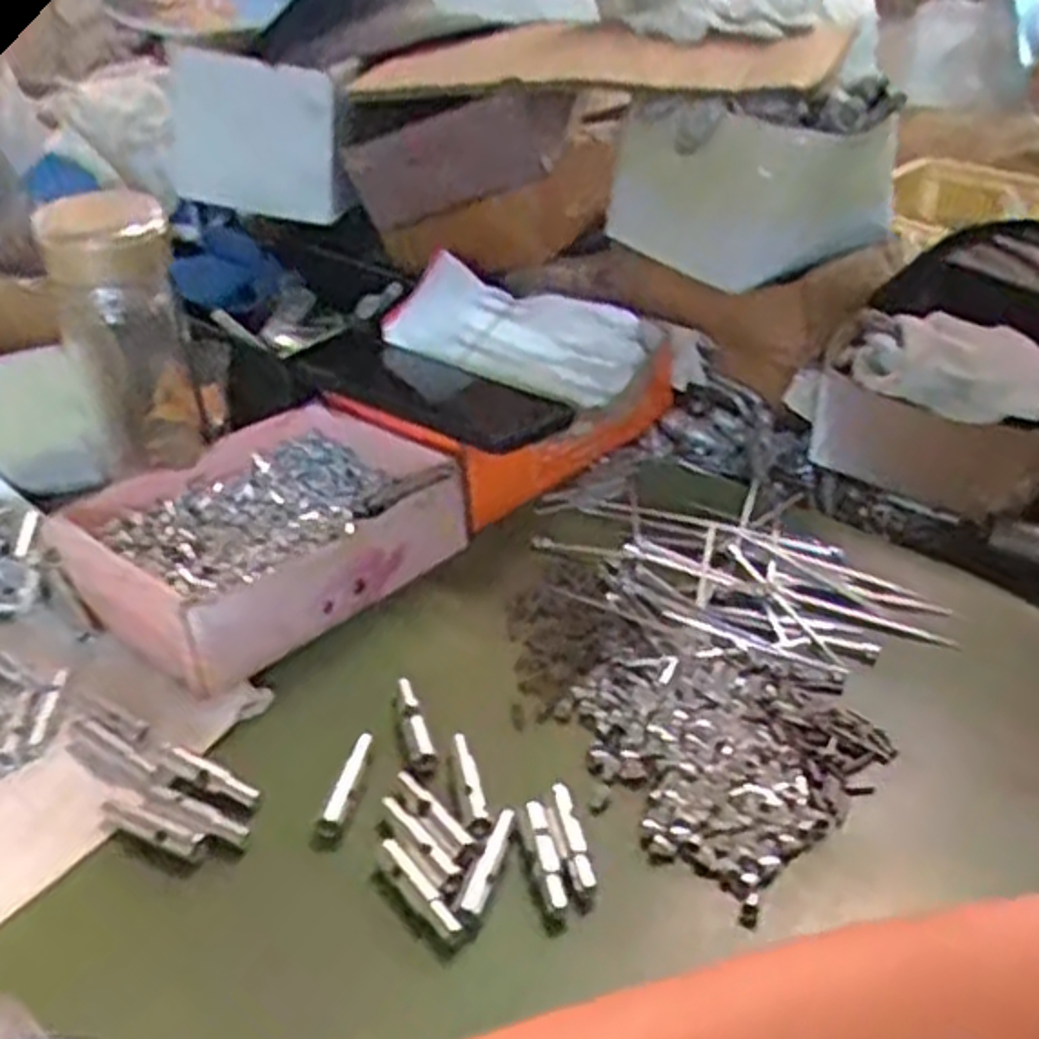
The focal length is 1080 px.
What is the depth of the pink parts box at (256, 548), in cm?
58.9
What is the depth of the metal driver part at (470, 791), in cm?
46.2
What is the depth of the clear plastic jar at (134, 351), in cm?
61.1
